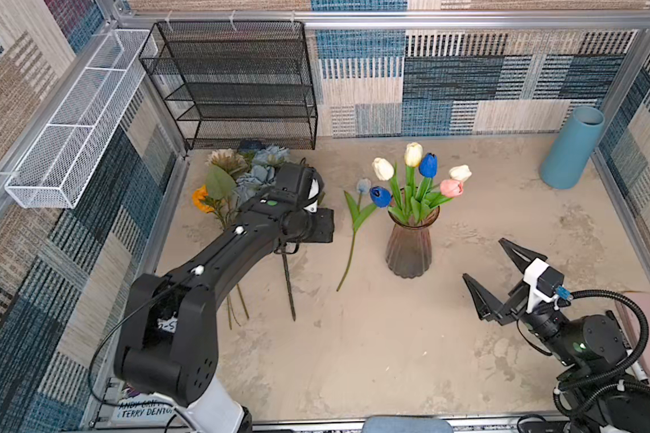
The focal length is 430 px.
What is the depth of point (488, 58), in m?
1.104
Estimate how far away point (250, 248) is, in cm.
58.1
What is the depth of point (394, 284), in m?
0.948
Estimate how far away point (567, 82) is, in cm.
116.0
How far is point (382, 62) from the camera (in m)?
1.099
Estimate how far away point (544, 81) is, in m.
1.158
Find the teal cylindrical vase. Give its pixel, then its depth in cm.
(570, 159), 106.7 cm
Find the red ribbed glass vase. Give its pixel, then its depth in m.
(408, 255), 0.926 m
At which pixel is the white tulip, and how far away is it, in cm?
(460, 172), 83.9 cm
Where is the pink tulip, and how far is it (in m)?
(449, 188), 0.742 m
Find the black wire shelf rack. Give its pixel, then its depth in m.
(219, 81), 1.120 m
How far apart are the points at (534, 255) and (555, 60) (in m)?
0.616
